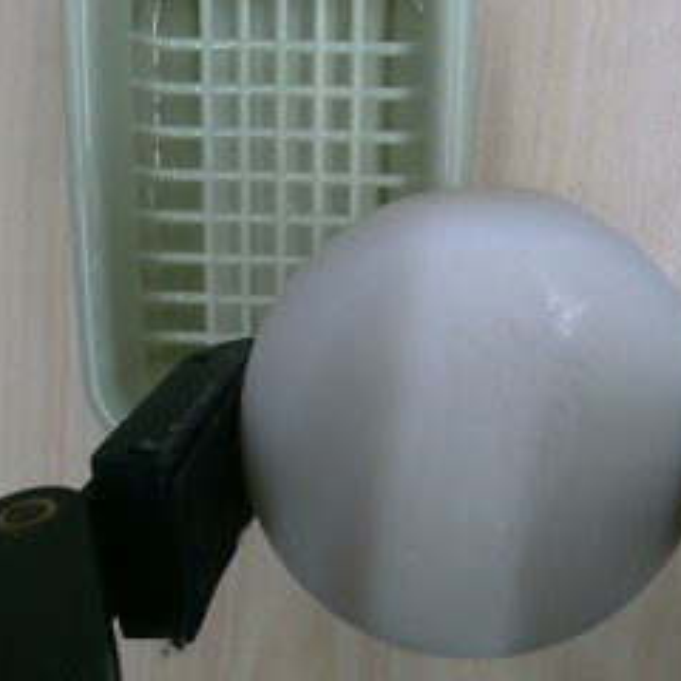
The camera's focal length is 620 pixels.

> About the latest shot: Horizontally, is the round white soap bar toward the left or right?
right
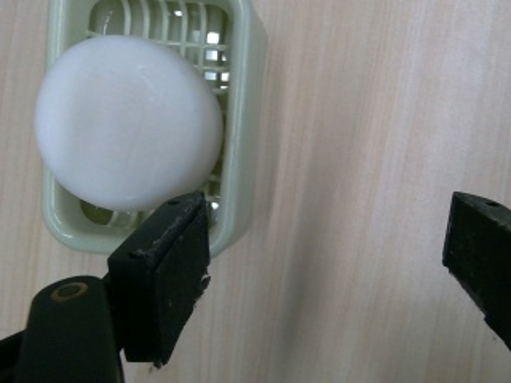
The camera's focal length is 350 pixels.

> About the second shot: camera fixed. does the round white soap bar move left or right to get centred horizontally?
right
